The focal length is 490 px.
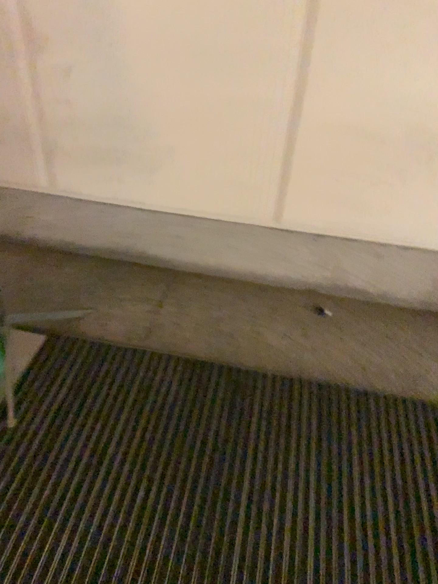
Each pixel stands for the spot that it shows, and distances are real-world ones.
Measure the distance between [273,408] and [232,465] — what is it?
0.83ft

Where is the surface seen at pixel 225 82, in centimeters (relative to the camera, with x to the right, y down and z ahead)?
(3, -66, 159)

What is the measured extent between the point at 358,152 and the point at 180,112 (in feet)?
2.06

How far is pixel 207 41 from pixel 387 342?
1.24 meters

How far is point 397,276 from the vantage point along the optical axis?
198 cm

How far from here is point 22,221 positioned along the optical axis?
2.10m

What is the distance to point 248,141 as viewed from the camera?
172 centimetres

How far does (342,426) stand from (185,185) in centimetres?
103

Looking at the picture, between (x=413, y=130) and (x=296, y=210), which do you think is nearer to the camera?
(x=413, y=130)

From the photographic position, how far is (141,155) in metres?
1.80

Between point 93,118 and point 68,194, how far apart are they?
36 cm

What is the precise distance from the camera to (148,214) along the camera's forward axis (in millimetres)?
1974

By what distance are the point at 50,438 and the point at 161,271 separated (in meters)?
0.87

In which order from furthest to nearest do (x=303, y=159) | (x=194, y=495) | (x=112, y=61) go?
(x=303, y=159) > (x=112, y=61) > (x=194, y=495)

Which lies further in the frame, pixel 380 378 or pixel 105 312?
pixel 105 312

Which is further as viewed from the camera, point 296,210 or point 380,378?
point 296,210

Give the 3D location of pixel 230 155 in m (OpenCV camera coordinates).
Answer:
(0.04, -0.47, 1.76)

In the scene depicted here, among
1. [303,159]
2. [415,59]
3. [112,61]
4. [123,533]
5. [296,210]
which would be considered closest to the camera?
[123,533]

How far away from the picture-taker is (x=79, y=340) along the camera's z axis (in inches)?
70.6

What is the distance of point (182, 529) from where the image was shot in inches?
51.4

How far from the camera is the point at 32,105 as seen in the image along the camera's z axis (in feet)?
5.73

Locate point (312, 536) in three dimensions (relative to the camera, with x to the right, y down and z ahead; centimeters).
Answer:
(25, 67, 131)

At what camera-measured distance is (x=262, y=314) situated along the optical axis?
195 cm
